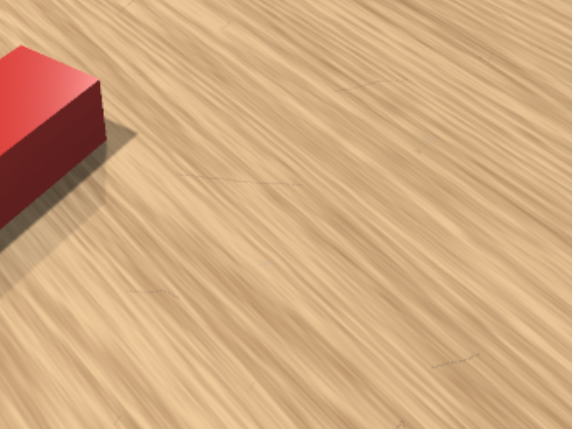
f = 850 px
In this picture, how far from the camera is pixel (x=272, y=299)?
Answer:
8.5 in
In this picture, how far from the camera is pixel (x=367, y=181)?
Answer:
9.8 in
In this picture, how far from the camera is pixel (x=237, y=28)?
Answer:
11.9 in
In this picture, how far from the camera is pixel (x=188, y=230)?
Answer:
9.1 in
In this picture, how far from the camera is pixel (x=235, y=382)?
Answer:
7.8 in
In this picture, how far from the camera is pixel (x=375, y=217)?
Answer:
9.4 in
